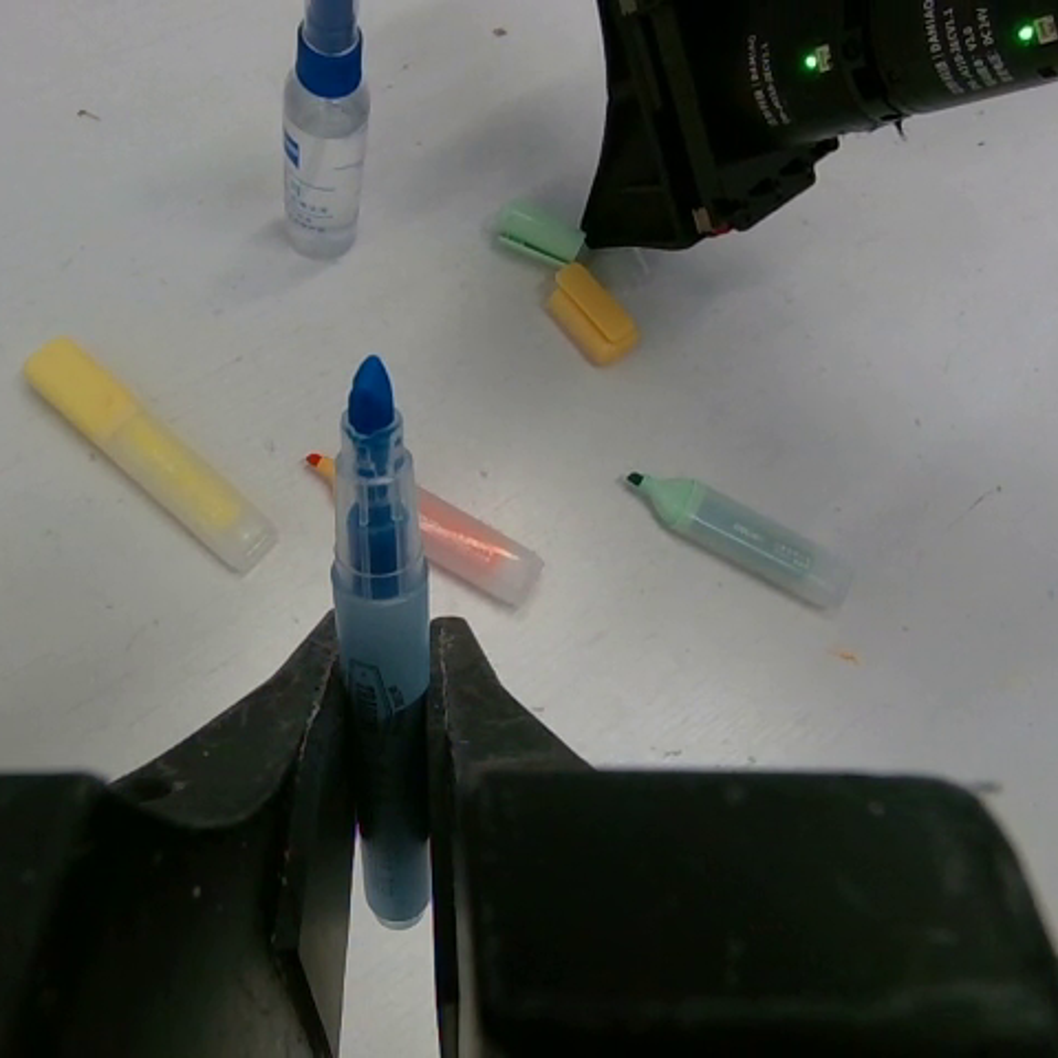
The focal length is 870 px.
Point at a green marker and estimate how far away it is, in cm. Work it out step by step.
Pixel: (746, 541)
Endpoints: (627, 477), (845, 592)
Size in the image = sqrt((845 - 627)**2 + (592 - 477)**2) = 246 px
Actual size ~ 10.6 cm
Distance = focal length * actual size / size in the image = 870 * 10.6 / 246 = 37.5 cm
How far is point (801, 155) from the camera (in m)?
0.322
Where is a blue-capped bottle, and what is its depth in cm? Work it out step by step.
Pixel: (325, 144)
Endpoints: (283, 128), (366, 128)
Size in the image = 366 - 283 = 83 px
Actual size ~ 3.1 cm
Distance = focal length * actual size / size in the image = 870 * 3.1 / 83 = 32.5 cm
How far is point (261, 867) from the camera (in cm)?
6.2
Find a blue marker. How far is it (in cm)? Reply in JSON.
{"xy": [373, 519], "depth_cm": 9.2}
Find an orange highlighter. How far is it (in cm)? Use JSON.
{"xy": [448, 534], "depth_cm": 34.3}
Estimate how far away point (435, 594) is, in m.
0.347
